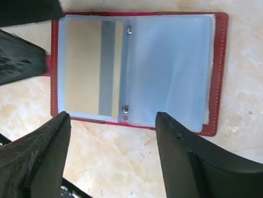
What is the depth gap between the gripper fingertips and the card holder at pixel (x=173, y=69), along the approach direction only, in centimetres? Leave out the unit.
6.0
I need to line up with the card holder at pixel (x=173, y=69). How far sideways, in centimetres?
right: 5.0
